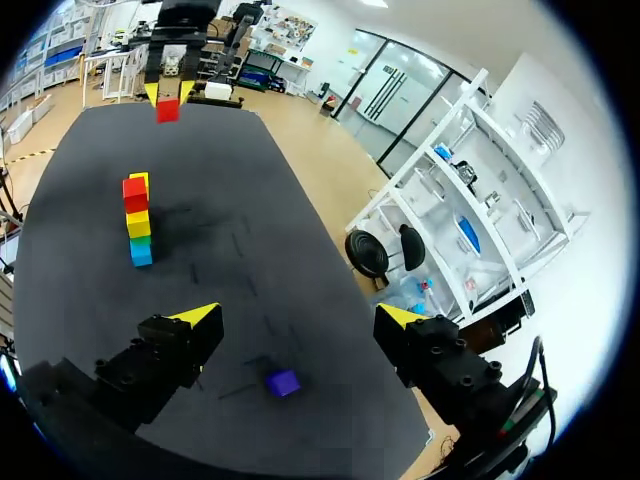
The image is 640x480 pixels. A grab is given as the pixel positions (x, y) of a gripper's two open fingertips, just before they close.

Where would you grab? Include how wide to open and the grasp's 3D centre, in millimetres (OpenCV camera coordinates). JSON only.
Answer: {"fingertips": [[254, 367], [303, 395]], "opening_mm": 83, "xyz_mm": [-37, 204, 234]}

